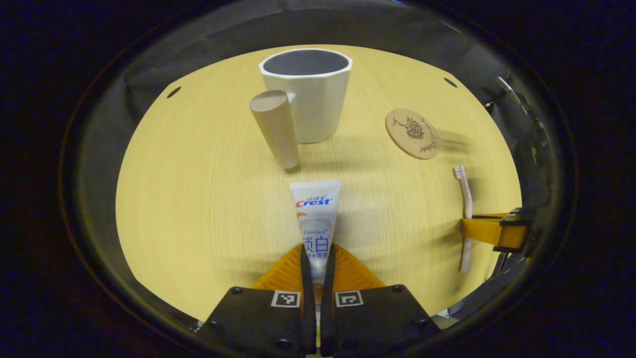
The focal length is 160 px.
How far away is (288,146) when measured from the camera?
119mm

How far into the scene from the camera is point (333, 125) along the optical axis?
17.1 cm

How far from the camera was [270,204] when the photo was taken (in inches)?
6.56

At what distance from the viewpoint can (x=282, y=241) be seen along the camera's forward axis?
154mm

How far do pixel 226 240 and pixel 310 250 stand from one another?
10.9 centimetres

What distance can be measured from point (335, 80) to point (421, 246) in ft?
0.74

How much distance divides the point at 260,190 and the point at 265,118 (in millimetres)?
110

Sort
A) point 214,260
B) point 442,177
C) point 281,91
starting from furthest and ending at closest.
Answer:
point 442,177, point 214,260, point 281,91

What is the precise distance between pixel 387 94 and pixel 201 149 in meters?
0.33

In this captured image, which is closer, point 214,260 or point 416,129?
point 214,260

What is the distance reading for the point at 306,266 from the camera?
10.2 cm

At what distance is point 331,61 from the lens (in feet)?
0.40

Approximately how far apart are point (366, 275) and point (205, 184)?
0.700 feet

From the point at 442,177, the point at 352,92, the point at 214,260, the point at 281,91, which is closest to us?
the point at 281,91

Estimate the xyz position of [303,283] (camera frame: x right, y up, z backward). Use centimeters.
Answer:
(-0.9, -7.4, -8.0)

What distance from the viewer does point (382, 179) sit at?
178 millimetres

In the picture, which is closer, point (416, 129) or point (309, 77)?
point (309, 77)

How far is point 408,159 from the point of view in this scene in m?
0.19

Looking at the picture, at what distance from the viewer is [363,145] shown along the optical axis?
0.630 ft

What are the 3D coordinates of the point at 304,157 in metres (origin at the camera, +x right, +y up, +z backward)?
(-0.016, 0.031, -0.186)

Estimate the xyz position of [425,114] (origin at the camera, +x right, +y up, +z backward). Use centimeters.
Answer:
(19.4, 13.6, -21.3)

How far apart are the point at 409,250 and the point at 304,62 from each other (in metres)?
0.28

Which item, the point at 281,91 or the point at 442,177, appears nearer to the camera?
the point at 281,91
